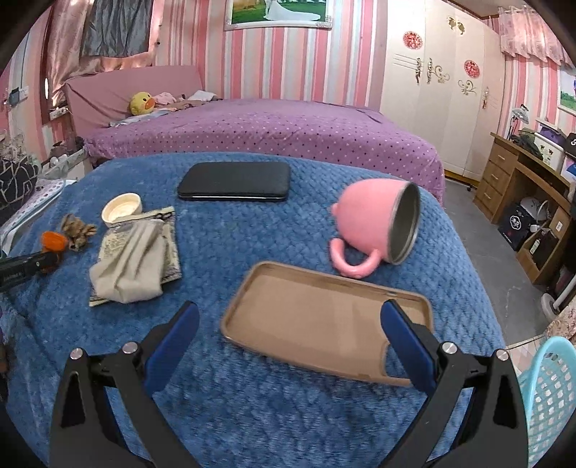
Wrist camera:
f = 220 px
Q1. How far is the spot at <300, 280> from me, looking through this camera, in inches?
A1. Approximately 6.9 in.

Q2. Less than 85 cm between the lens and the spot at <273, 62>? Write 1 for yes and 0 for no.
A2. 0

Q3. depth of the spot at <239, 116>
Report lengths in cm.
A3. Approximately 99.8 cm.

